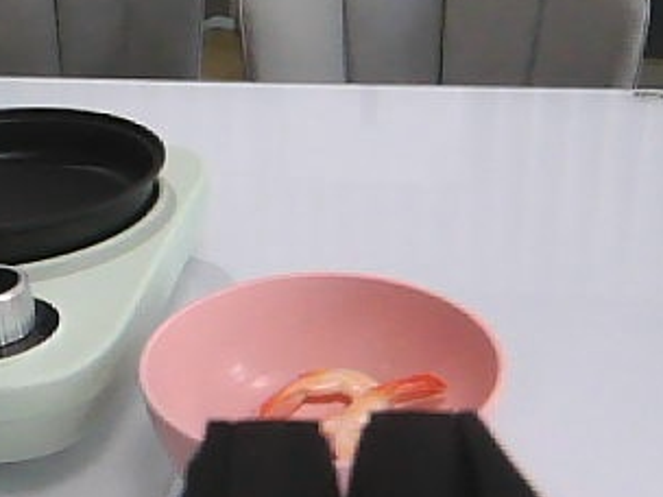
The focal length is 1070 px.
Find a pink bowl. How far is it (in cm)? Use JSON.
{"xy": [245, 338], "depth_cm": 43.8}
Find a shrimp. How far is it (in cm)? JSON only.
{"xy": [332, 382], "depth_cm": 44.2}
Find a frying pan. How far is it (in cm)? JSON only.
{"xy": [7, 186], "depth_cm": 55.2}
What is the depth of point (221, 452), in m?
0.107
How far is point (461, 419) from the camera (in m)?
0.113
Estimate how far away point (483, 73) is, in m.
1.337
